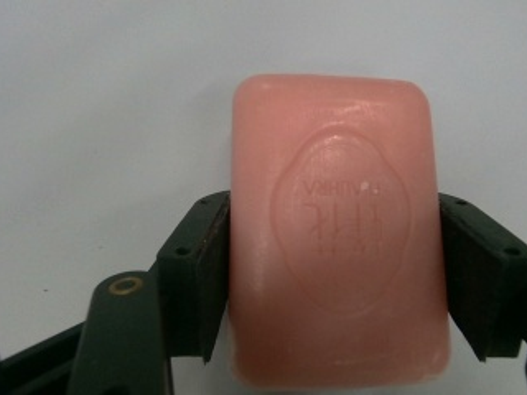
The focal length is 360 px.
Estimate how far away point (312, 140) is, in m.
0.08
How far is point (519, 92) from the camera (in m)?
0.13
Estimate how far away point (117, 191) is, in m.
0.11
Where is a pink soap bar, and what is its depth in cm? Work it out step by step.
Pixel: (338, 293)
Opposite edges: (230, 233), (438, 228)
Span in pixels = √((438 − 230)² + (233 − 228)²) = 208 px
Real span ≈ 4.9 cm
Depth = focal length × real span ÷ span in pixels = 360 × 4.9 ÷ 208 = 8.5 cm
